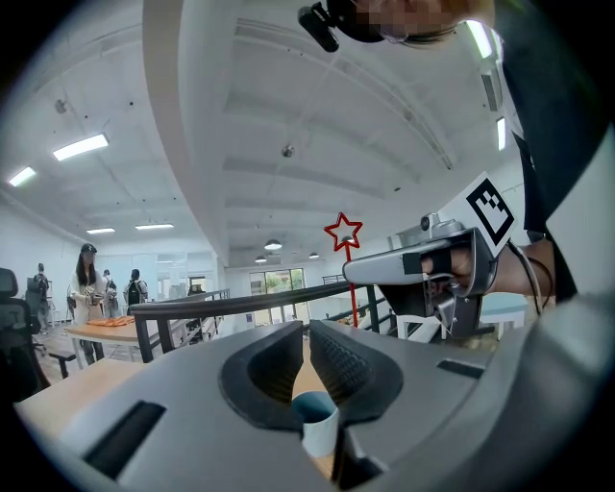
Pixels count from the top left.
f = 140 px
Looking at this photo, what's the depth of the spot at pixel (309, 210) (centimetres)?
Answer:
The z-distance from the camera to the spot at pixel (309, 210) is 511.0 centimetres.
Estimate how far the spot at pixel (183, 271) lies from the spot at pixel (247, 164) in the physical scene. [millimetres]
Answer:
From the spot at pixel (247, 164) to the spot at pixel (183, 271) it is 3722 millimetres.
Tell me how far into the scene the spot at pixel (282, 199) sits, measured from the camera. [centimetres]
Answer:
Seen from the camera, the spot at pixel (282, 199) lies at a depth of 438.2 centimetres.
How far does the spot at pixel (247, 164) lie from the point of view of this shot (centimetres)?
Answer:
The spot at pixel (247, 164) has a depth from the camera of 283.8 centimetres.
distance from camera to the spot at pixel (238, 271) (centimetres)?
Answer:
The spot at pixel (238, 271) is at a depth of 589.0 centimetres.
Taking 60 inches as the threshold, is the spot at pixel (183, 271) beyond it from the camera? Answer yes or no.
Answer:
Yes
